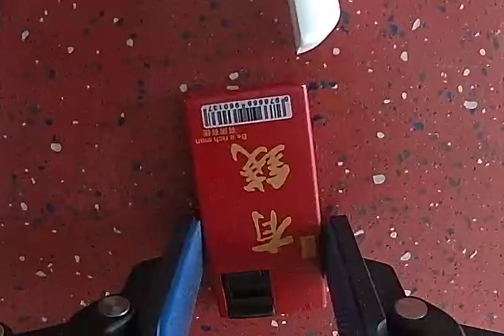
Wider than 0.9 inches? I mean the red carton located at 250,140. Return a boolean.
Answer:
true
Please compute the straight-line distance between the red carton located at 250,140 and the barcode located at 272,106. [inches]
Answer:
0.4
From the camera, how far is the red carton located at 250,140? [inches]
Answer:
4.6
